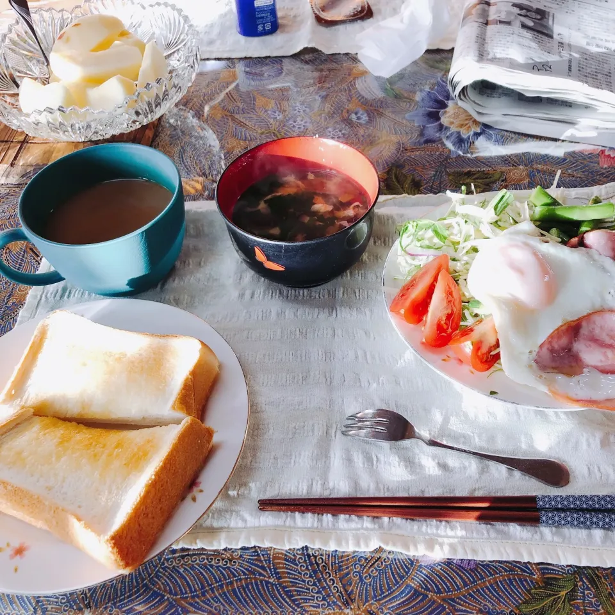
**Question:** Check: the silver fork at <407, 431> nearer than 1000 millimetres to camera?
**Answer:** yes

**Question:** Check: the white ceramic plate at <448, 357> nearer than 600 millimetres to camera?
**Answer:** yes

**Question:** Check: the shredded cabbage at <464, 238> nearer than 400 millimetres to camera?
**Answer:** no

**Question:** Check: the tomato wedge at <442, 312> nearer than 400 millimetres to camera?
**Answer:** no

